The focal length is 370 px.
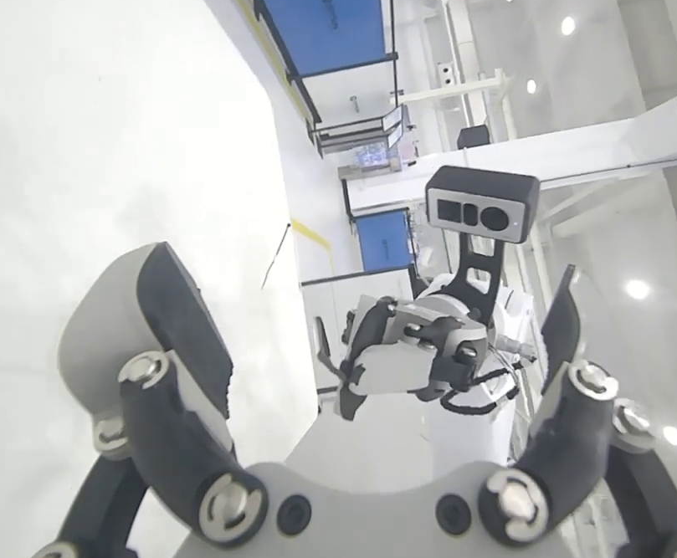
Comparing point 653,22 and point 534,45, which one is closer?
point 653,22

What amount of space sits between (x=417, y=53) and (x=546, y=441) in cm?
490.4

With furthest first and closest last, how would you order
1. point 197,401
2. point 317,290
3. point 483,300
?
point 317,290 → point 483,300 → point 197,401

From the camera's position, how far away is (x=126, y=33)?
11.11 inches

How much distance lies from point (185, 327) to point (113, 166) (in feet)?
0.746

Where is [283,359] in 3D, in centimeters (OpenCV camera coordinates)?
(-7.7, 11.1, 57.7)

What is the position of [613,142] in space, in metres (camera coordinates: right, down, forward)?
(2.256, -1.123, 2.736)

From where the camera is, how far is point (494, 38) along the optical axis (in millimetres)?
4012

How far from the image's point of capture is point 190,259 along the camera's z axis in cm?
35.7

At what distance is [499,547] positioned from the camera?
59 mm

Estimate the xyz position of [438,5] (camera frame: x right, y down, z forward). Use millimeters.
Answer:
(1200, -3295, 3954)

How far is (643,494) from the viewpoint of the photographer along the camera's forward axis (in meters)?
0.069

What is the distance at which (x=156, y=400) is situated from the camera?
78mm

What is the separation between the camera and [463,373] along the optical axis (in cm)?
22.5

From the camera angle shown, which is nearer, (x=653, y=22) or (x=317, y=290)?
(x=317, y=290)

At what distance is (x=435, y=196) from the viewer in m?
0.246

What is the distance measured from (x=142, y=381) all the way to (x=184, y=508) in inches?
0.95

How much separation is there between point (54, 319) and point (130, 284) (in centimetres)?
16.7

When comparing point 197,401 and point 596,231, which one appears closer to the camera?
point 197,401

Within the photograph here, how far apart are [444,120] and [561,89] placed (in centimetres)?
127.8

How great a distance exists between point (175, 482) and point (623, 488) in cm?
8.3

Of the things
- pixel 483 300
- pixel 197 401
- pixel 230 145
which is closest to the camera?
pixel 197 401

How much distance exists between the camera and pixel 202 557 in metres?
0.064
